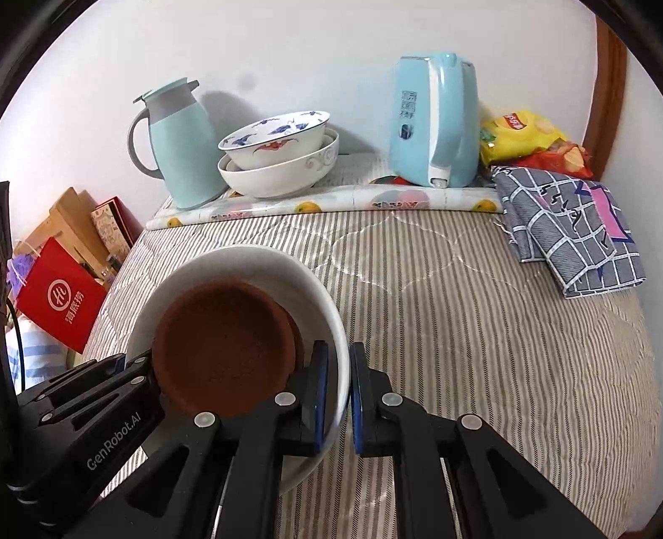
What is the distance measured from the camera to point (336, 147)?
34.6cm

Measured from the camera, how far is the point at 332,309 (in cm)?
10.0

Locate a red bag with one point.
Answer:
(56, 299)

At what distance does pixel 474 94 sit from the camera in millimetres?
255

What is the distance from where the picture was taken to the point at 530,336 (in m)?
0.20

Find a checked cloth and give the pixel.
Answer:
[572,232]

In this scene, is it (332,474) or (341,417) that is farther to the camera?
(332,474)

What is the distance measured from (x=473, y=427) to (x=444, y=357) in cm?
16.5

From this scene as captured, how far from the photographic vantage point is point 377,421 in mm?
68

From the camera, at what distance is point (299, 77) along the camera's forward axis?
14.45 inches

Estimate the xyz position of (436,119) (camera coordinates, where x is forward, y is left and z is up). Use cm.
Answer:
(25.2, -12.2, 18.0)

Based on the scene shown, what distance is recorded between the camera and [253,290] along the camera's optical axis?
0.12 m

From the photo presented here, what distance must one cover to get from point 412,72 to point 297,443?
386mm

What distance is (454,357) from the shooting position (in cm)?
20.6

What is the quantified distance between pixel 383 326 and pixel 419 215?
6.70 inches

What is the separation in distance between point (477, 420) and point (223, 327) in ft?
0.39

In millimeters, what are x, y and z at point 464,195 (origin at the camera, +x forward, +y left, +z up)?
(304, -176, 102)

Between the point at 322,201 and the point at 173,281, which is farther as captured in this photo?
the point at 322,201

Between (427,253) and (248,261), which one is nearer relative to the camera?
(248,261)
